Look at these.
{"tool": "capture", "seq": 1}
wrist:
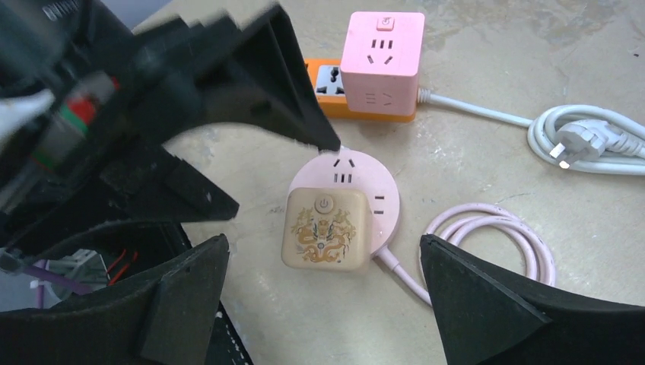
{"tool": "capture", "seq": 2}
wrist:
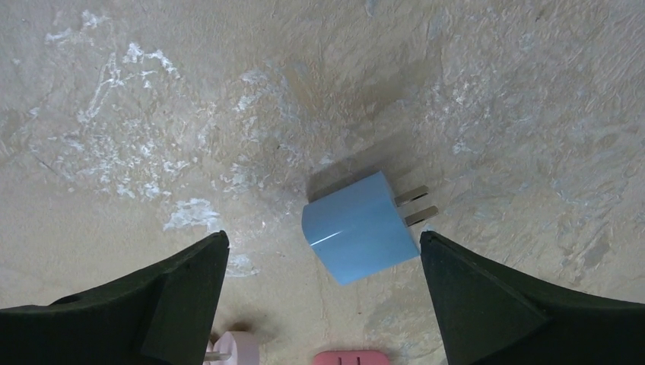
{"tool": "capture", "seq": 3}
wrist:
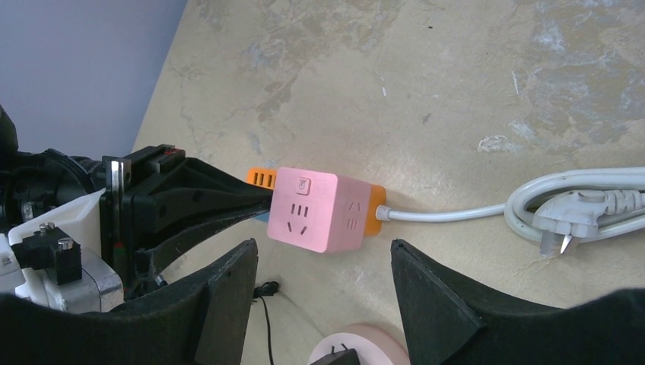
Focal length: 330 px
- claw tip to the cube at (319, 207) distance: 9.8 centimeters
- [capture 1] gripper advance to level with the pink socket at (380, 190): 11.0 centimeters
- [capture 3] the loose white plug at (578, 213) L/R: Right
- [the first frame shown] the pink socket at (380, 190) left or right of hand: Right
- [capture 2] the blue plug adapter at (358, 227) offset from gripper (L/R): Right by 1.4 centimeters
